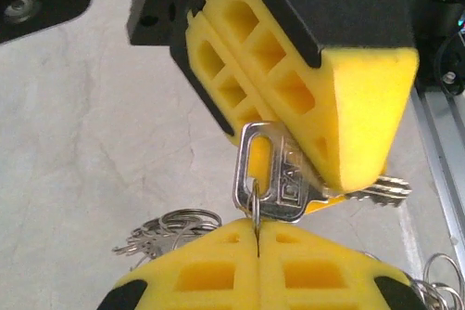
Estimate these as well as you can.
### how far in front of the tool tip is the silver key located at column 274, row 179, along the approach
approx. 0.007 meters

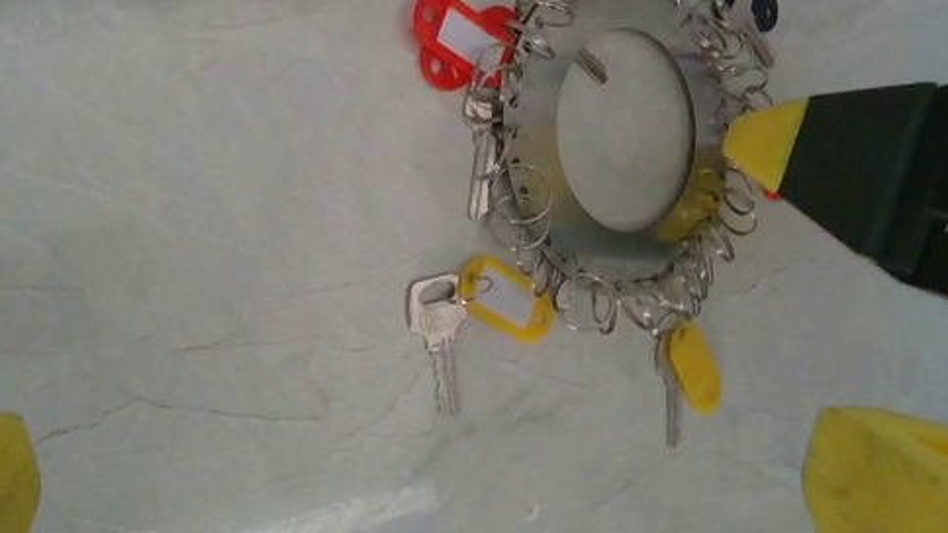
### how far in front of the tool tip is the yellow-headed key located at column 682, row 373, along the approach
approx. 0.196 meters

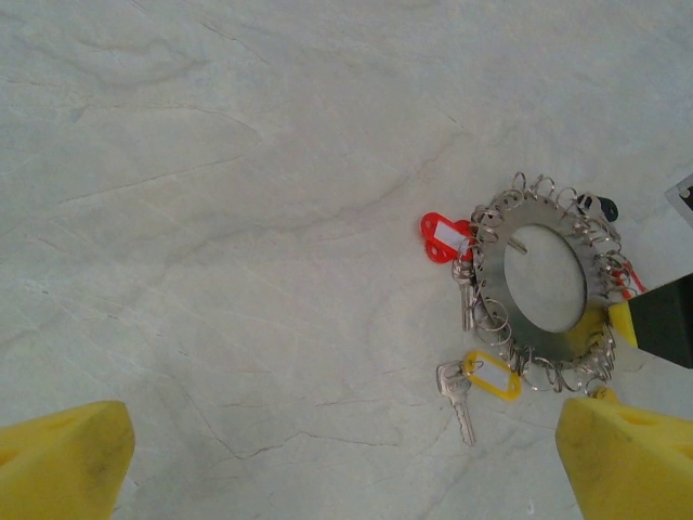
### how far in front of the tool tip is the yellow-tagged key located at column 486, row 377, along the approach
approx. 0.151 meters

